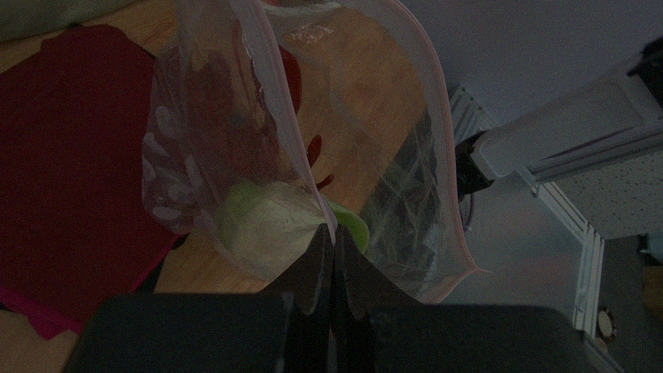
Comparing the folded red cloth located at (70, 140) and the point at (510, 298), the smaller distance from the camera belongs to the folded red cloth located at (70, 140).
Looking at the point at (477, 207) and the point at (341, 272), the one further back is the point at (477, 207).
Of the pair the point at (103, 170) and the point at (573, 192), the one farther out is the point at (573, 192).
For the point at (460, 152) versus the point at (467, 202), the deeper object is the point at (467, 202).
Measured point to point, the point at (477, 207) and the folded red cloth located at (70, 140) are 64.0 centimetres apart.
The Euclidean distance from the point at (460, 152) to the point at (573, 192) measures 228.7 centimetres.
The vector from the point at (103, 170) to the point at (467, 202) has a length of 57.8 centimetres.
